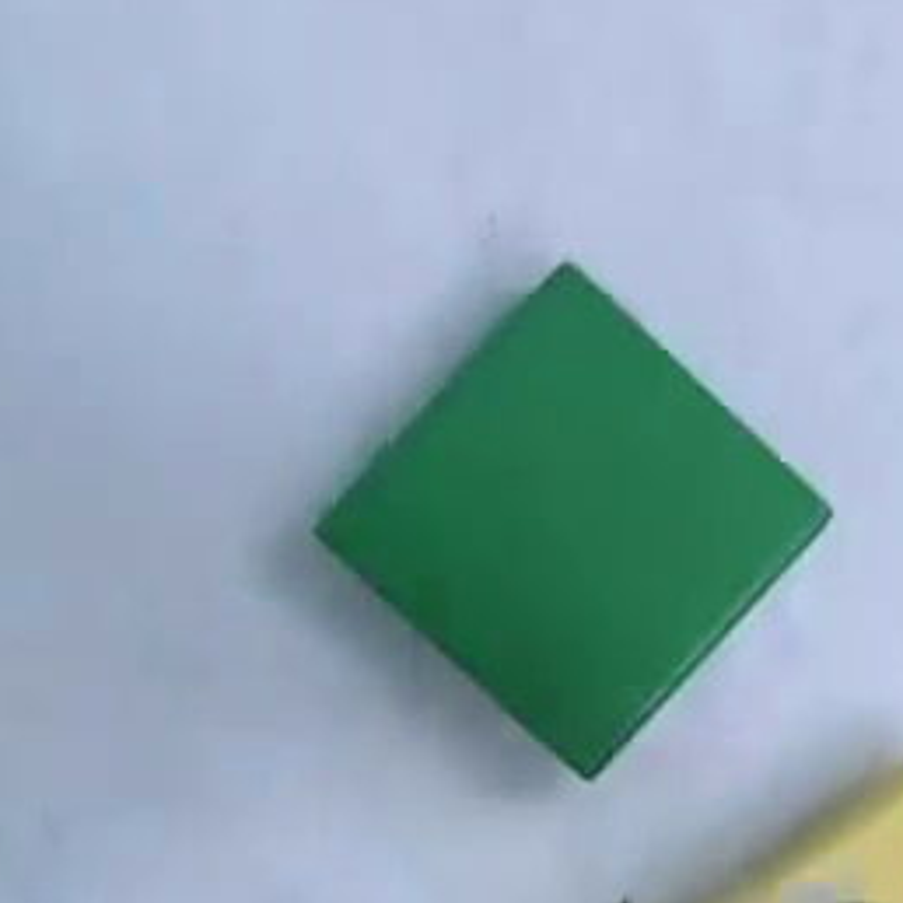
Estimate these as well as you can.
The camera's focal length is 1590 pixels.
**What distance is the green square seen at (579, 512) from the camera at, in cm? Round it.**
15 cm, roughly.

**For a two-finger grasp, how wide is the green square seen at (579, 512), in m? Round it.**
roughly 0.03 m

